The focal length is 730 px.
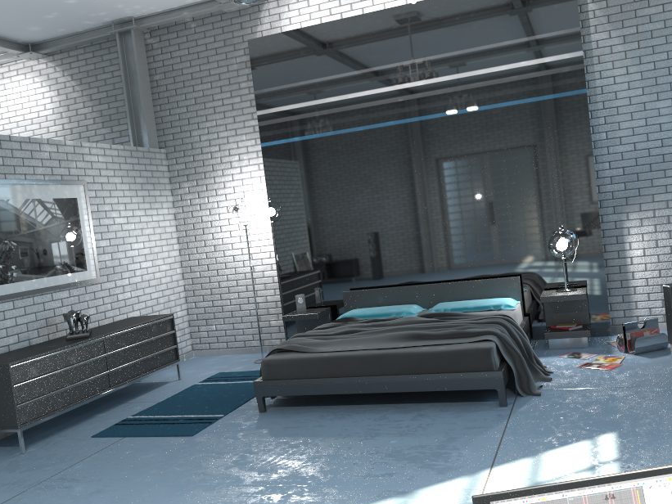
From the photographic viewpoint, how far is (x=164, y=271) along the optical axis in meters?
8.29

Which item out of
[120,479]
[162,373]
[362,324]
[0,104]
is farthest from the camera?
[0,104]

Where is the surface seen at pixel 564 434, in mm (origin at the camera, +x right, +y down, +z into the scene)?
(1361, 1086, 4340)

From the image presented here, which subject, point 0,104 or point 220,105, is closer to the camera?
point 220,105

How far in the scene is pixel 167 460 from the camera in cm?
474

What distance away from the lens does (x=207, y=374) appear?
750 cm

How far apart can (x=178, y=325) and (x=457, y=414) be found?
14.4 ft

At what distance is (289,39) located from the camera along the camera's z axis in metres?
7.81

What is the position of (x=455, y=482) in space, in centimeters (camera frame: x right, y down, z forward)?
(62, 120, 379)

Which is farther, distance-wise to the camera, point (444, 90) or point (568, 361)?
point (444, 90)

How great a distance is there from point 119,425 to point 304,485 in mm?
2336

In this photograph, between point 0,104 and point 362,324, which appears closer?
point 362,324

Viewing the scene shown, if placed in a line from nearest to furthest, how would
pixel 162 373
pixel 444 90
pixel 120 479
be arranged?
pixel 120 479 < pixel 444 90 < pixel 162 373

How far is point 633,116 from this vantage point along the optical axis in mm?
6905

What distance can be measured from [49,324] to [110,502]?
2.83m

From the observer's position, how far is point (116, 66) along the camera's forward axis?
8715 mm

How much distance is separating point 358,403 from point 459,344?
0.94 metres

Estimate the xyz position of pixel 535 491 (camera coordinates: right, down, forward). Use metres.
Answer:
(0.30, 0.36, 1.08)

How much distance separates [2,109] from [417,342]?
6.73 metres

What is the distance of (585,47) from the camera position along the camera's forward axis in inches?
275

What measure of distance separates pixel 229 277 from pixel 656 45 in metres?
5.03

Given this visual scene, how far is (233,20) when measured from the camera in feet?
26.8

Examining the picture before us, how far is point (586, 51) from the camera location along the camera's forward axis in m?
7.00
